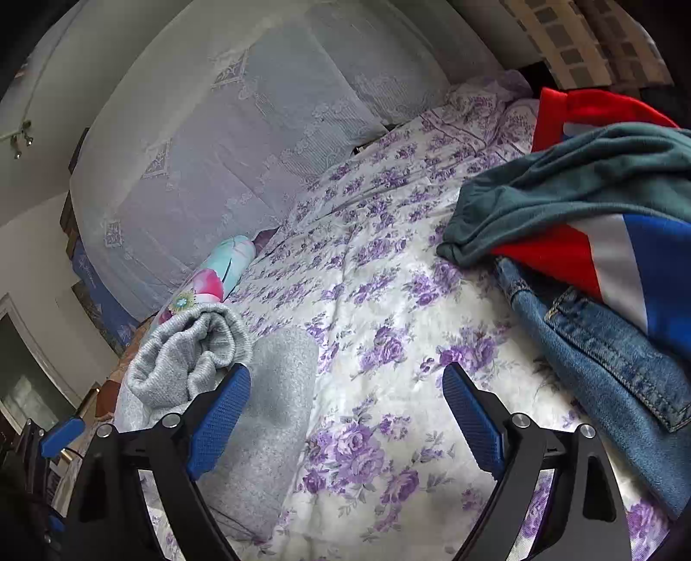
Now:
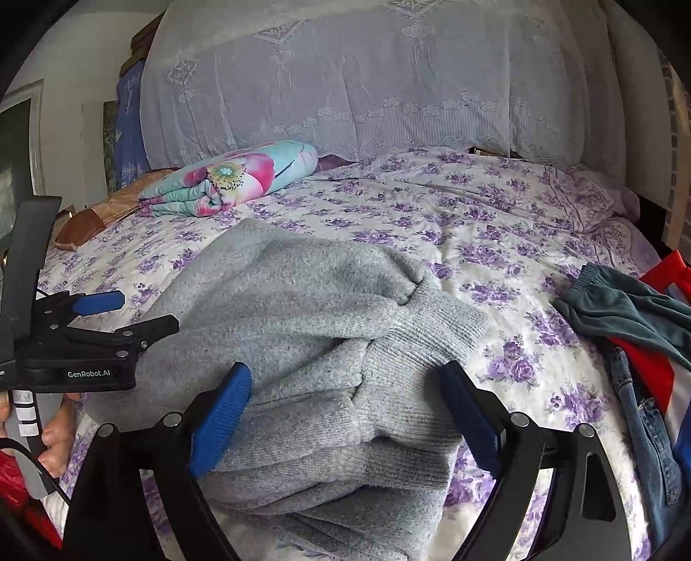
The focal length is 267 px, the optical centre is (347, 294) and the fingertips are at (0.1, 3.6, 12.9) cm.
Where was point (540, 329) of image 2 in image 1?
[418, 292]
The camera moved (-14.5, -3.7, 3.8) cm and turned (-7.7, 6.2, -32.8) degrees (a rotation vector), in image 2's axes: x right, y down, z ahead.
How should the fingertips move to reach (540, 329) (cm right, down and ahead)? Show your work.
Same point in image 1: (418, 292)
Lens distortion: too large to triangulate
Depth by eye ≈ 20.4 cm
Right of the camera ≈ 18.5 cm
Down from the camera ≈ 3.3 cm
From the fingertips = (right, down, depth) − fingertips = (18.5, 3.3, 20.4) − (0.1, 3.6, 12.9) = (18.4, -0.3, 7.5) cm
Would closing now pinch that exact spot? no
